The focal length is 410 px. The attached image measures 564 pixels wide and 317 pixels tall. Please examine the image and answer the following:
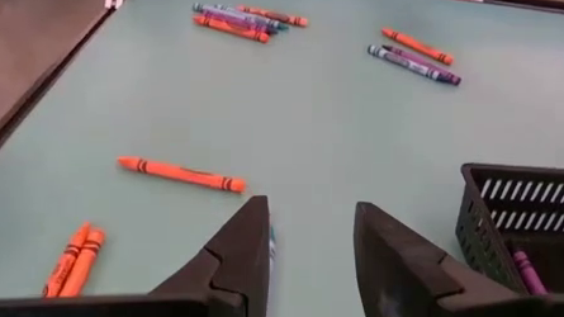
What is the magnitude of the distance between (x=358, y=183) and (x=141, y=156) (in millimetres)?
159

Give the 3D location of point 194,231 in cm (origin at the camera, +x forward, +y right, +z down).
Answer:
(25.6, -5.5, 4.5)

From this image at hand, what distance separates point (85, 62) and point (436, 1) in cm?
45.8

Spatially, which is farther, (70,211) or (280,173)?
(280,173)

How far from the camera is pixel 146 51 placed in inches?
15.54

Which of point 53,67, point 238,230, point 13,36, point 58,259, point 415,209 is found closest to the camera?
point 238,230

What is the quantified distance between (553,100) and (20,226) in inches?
18.64

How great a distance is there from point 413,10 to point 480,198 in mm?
375

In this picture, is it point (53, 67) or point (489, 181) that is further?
point (53, 67)

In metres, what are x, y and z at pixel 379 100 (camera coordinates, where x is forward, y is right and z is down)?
(0.380, 0.090, -0.054)

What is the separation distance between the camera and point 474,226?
239 millimetres

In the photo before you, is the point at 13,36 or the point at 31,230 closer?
the point at 31,230

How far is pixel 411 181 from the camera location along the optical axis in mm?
309

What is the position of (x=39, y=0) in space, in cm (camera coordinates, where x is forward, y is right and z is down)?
(206.4, -125.0, -81.4)

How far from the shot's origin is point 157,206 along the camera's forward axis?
0.877 feet

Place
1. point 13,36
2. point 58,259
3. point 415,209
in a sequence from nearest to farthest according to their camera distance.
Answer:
point 58,259 → point 415,209 → point 13,36

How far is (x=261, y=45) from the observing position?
428 mm

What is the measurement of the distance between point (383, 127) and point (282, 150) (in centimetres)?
9.5

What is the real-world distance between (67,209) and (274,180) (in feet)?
0.446

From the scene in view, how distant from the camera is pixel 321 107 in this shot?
36.2 cm

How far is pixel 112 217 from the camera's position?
257 millimetres

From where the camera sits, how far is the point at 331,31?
46.5 centimetres

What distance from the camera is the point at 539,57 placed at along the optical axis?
0.478 m
